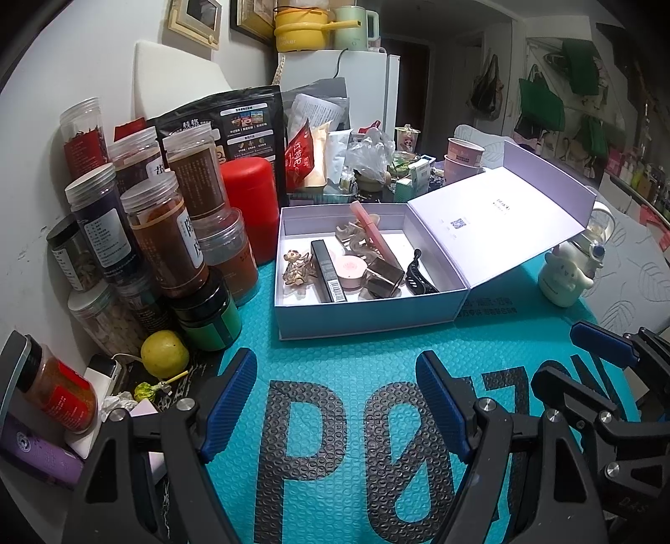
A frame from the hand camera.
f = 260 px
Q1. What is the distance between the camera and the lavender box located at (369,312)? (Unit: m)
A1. 0.272 meters

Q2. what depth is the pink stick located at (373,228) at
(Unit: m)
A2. 0.356 meters

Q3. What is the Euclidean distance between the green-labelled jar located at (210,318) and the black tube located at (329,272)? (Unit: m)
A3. 0.154 meters

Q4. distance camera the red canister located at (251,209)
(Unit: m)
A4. 0.329 meters

